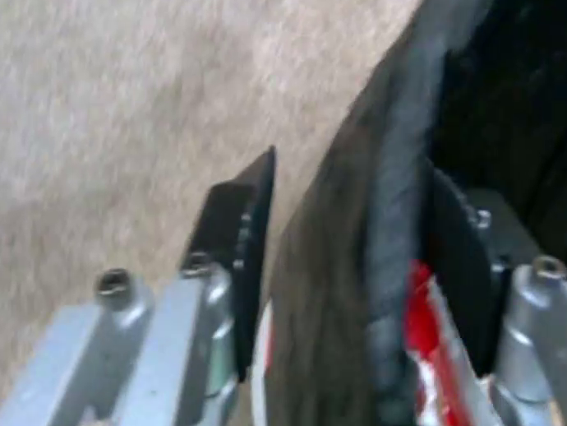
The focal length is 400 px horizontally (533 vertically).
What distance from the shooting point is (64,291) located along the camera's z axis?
31.8cm

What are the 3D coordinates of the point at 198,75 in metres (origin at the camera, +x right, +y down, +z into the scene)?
(-0.081, -0.100, 0.390)

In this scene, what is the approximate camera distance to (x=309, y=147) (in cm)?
40.4

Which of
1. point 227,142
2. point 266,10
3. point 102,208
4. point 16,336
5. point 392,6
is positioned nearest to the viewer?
point 16,336

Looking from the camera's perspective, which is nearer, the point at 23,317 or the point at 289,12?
the point at 23,317

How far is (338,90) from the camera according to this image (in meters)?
0.431

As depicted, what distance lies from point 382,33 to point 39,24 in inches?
13.90

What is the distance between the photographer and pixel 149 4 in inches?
15.49

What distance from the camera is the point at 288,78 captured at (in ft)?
1.368

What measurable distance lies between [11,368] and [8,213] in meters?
0.086

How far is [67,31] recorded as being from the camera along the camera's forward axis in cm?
36.6

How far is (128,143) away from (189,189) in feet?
0.196

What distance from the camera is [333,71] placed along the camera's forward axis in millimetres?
435

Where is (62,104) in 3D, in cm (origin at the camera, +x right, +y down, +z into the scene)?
(-18.6, -6.9, 35.0)

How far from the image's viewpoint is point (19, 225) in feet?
1.052

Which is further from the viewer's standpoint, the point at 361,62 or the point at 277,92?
the point at 361,62

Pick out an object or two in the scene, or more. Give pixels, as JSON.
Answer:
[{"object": "bin wall", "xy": [389, 219]}]

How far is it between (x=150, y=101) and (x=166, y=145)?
0.117 feet
